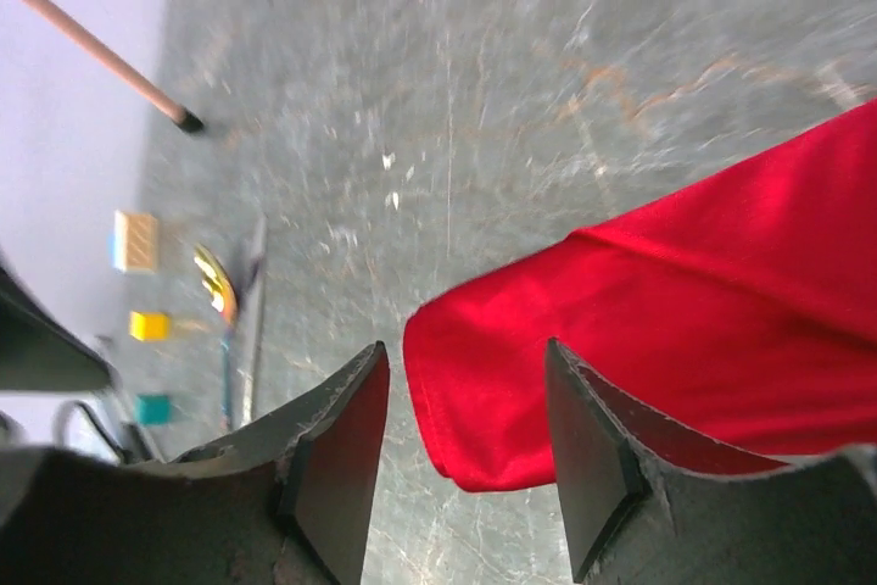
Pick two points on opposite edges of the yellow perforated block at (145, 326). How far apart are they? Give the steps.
Physical size ≈ 3.9 cm
Edge pixels: (130, 326), (169, 326)
Size in pixels = 169 - 130 = 39 px
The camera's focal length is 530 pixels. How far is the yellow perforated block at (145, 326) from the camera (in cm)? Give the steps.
Depth = focal length × physical size / size in pixels = 530 × 3.9 / 39 = 53.0 cm
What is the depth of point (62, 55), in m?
0.608
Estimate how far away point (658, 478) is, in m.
0.060
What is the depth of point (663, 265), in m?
0.166
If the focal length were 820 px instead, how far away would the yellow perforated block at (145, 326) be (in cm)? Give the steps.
Depth = focal length × physical size / size in pixels = 820 × 3.9 / 39 = 82.0 cm
